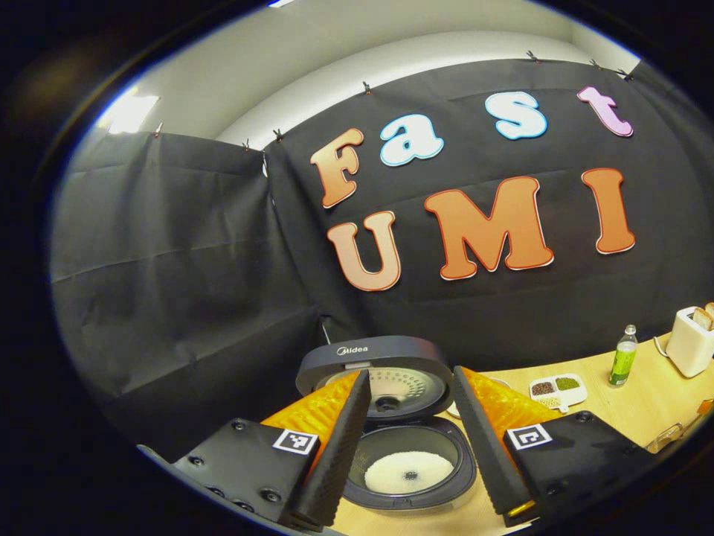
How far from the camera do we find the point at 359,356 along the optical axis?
268 millimetres

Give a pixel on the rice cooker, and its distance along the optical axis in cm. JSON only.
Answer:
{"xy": [402, 447], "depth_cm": 35.5}

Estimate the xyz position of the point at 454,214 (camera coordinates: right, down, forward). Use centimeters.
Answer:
(29.1, -19.1, 66.4)

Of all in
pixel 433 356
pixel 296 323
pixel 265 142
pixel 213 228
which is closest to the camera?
pixel 433 356

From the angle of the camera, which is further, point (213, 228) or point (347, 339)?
point (347, 339)

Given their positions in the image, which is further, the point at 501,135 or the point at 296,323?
the point at 296,323

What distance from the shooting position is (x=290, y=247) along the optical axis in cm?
112.6

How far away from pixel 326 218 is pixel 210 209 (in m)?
0.52

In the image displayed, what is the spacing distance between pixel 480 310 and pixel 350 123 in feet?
3.27

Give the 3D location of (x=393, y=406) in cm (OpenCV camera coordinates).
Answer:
(5.0, 27.2, 34.2)

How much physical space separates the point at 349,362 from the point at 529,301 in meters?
0.64

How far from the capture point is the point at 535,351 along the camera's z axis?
59.8 centimetres

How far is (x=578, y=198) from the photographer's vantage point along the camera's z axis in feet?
1.44

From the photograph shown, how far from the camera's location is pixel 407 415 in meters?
0.36

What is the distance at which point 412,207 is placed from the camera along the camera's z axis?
74.6cm

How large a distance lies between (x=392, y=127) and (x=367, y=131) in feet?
0.38

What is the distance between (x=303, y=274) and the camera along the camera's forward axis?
44.00 inches

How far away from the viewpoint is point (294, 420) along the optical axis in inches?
3.30
